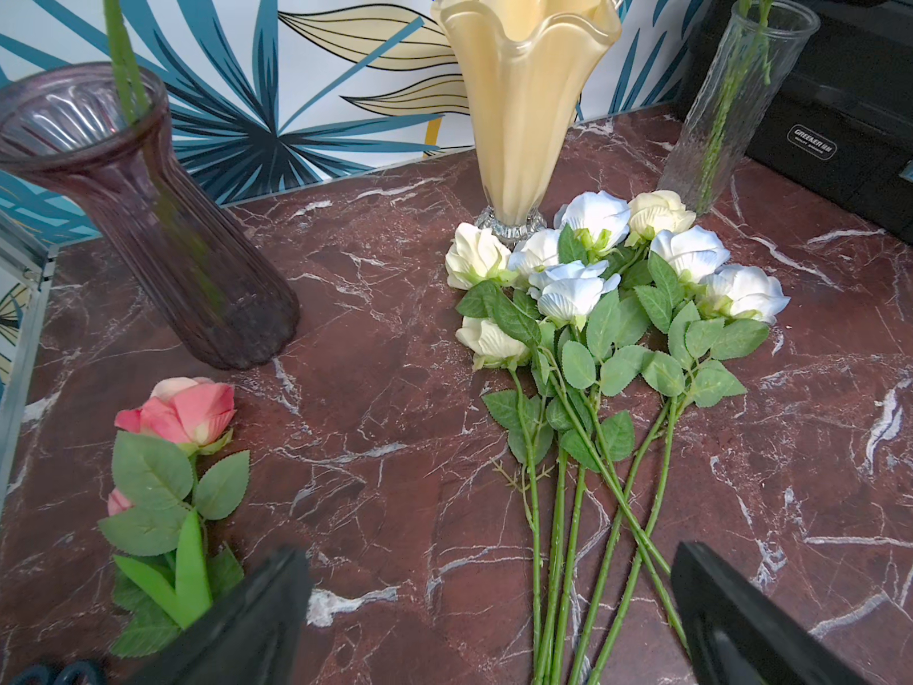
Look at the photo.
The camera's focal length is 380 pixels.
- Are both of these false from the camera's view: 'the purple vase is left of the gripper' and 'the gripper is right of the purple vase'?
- no
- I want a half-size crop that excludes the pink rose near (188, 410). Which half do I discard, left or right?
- left
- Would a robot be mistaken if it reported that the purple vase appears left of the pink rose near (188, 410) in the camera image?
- no
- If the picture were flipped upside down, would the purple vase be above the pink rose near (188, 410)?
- no
